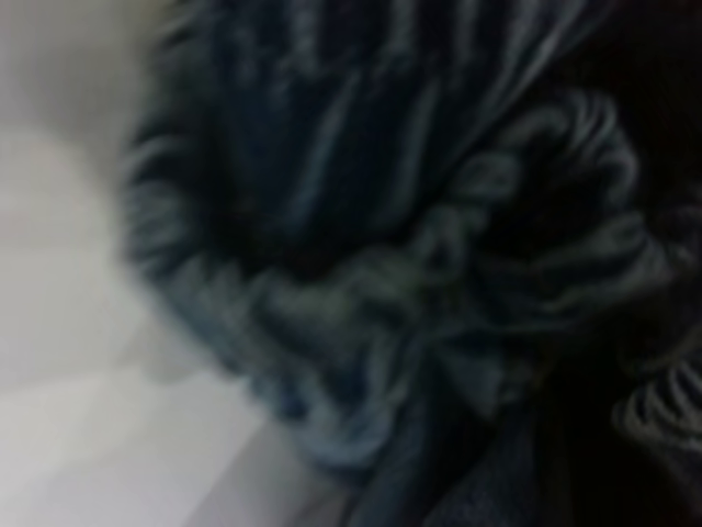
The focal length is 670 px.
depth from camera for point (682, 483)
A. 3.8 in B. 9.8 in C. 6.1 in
A. 3.8 in

